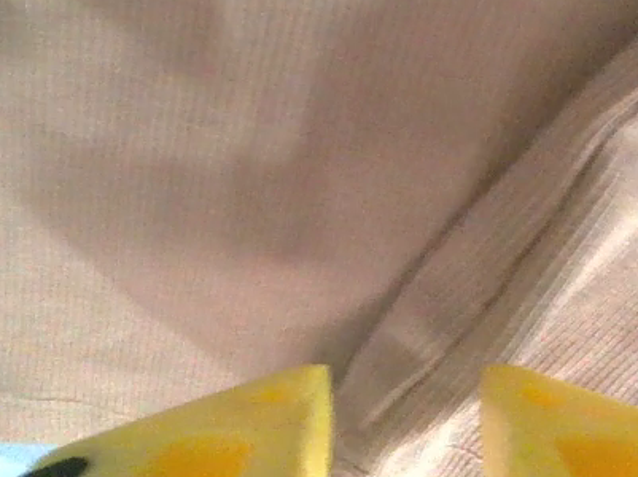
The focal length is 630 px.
How far do you have to raise or lower the gripper, in its own frame, to point straight at the tan cloth located at <516, 196>? In metres, please. Answer in a sentence.
Answer: According to the wrist camera, the tan cloth located at <516, 196> sits relative to the claw's center line at 0.024 m up.
Which way, and how far, should the hand shift sideways to be centered on the tan cloth located at <516, 196>? In metres, please. Answer in a sentence.
Answer: Laterally, the tan cloth located at <516, 196> lies away from the gripper tips by 0.018 m to the right.
If the gripper moves 0.041 m in the direction it points, is it still short of the tan cloth located at <516, 196>, or not? Write 1 for yes and 0 for no.
Answer: 0
